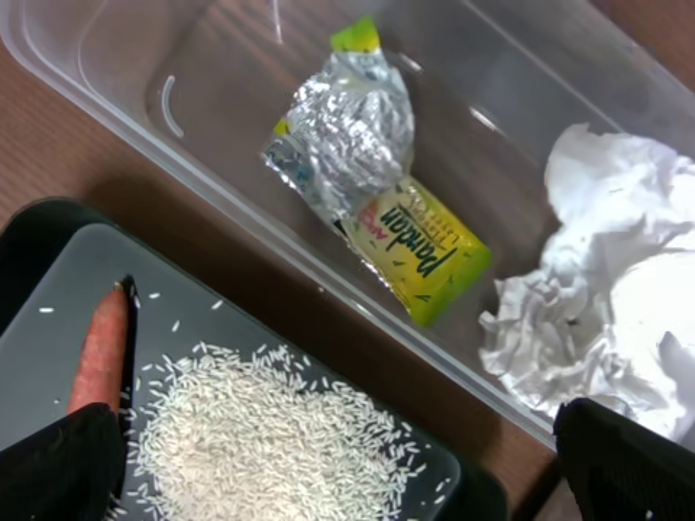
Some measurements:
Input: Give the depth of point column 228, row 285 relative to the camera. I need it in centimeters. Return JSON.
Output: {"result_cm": 25}
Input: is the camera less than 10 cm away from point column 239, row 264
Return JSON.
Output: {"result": false}
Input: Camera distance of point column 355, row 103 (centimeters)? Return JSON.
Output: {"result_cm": 22}
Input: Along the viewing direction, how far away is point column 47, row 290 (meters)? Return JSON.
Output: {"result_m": 0.23}
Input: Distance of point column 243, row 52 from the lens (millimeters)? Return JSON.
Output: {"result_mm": 246}
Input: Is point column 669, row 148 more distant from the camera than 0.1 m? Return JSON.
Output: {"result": true}
